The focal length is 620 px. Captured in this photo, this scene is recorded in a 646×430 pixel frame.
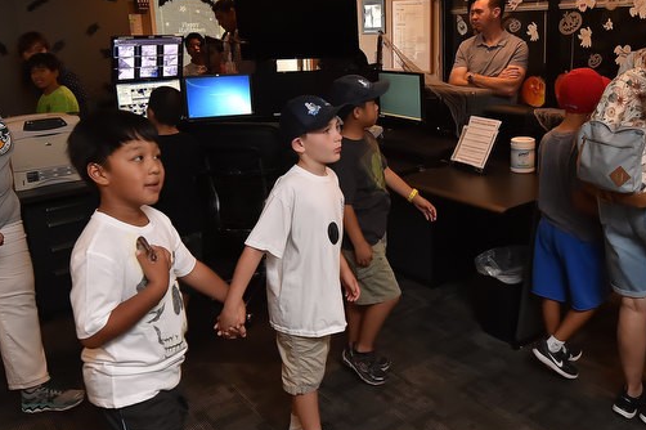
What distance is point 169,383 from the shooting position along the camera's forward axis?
1.54 m

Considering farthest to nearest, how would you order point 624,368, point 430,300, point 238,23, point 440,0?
1. point 440,0
2. point 238,23
3. point 430,300
4. point 624,368

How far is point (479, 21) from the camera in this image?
3.74 metres

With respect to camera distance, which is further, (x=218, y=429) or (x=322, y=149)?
(x=218, y=429)

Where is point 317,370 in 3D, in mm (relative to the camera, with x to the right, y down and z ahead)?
(-11, 476, 1962)

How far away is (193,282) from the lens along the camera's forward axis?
64.5 inches

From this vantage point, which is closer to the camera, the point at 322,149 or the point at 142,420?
the point at 142,420

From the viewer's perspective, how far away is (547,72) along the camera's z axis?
201 inches

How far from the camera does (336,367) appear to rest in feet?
8.92

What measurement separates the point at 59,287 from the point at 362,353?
160 centimetres

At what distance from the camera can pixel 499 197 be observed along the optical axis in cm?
259

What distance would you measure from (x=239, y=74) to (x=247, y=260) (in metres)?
2.83

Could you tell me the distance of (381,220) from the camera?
97.4 inches

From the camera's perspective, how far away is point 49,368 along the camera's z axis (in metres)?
2.85

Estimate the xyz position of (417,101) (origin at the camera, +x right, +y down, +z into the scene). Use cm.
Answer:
(55, -65, 349)

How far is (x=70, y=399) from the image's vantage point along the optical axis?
252 cm

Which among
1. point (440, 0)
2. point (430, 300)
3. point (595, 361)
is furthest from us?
point (440, 0)

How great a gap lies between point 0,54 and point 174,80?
68.3 inches

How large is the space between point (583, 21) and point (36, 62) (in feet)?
13.0

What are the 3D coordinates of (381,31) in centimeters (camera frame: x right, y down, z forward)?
(65, -201, 666)

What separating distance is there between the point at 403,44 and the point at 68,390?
4.95 meters

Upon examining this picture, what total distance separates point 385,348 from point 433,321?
34 centimetres

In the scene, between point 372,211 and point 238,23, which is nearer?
point 372,211
